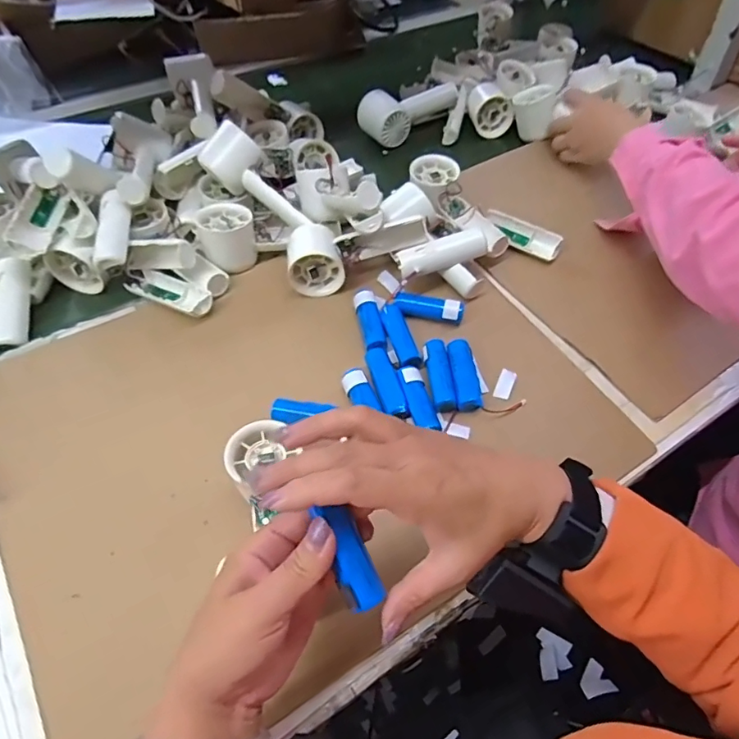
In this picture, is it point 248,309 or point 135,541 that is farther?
point 248,309

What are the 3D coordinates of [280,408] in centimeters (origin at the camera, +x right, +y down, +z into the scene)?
(-7.4, 3.7, 46.1)

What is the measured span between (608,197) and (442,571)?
53.9 centimetres

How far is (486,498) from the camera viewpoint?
0.921ft

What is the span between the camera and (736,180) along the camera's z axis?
0.414 metres

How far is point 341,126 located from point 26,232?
17.22 inches

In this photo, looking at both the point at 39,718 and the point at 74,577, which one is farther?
the point at 74,577

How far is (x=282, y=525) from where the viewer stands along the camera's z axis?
29.2cm

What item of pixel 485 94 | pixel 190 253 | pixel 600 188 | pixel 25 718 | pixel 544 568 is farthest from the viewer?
pixel 485 94

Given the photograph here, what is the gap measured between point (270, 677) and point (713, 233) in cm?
45.7

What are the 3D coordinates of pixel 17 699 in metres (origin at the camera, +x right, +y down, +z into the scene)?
(-0.236, 0.227, 0.361)

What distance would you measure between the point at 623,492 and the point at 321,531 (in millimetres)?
205

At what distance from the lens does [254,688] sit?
0.874 feet

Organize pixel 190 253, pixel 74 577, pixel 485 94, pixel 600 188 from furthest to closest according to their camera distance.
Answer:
1. pixel 485 94
2. pixel 600 188
3. pixel 190 253
4. pixel 74 577

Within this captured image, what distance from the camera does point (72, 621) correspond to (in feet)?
1.271

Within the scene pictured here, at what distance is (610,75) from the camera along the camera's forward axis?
741 mm

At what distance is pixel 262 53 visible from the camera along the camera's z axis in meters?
0.918

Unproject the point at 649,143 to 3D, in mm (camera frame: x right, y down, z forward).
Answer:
(303, -240, 542)

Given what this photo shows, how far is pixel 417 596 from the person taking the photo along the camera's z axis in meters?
0.277

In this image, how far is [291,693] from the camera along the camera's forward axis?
1.145 feet

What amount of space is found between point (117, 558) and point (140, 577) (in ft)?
0.083

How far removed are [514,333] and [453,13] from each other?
71.3 centimetres

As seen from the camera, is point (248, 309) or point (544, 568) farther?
point (248, 309)
